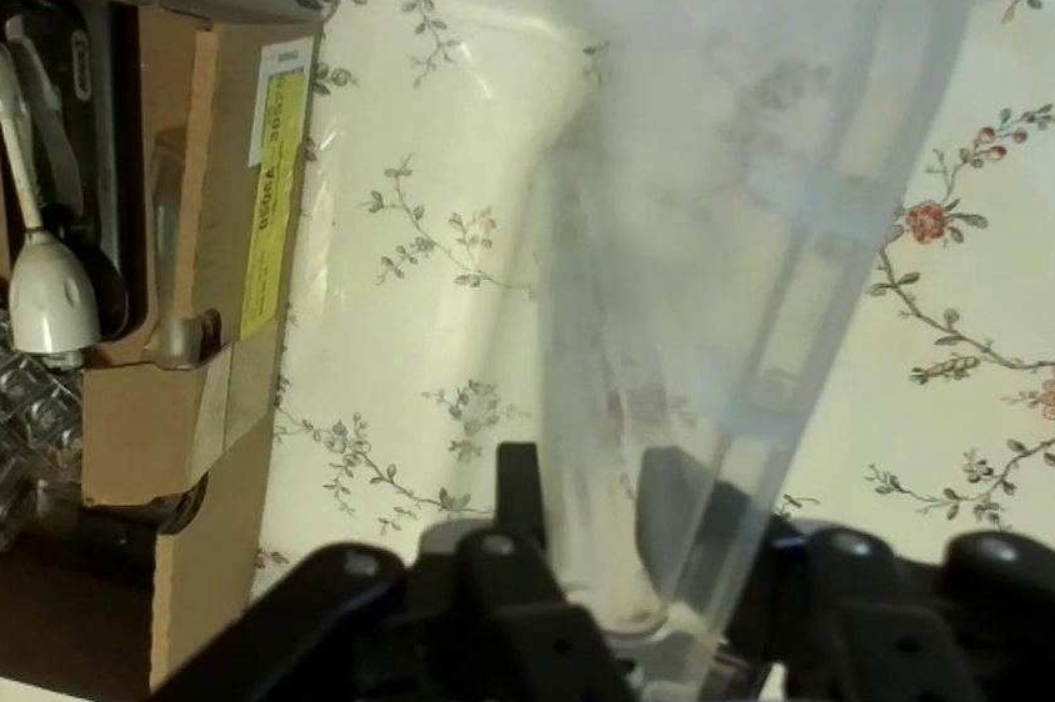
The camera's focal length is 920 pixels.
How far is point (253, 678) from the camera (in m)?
0.097
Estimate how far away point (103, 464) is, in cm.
33.5
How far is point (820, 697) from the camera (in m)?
0.090
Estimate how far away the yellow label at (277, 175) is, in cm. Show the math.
Real size ~ 10.1 cm
Edge pixels: (260, 326), (289, 71)
Apparent size = sqrt((289 - 260)**2 + (326 - 71)**2) = 257 px
Distance = focal length * real size / apparent size = 920 * 10.1 / 257 = 36.2 cm
